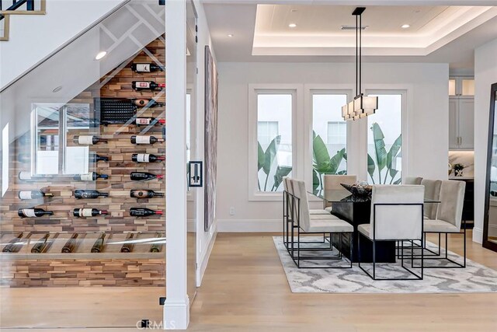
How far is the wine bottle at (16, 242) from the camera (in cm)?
362.3
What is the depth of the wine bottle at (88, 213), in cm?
372.5
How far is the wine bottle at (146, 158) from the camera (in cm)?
376.2
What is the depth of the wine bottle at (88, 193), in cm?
374.8
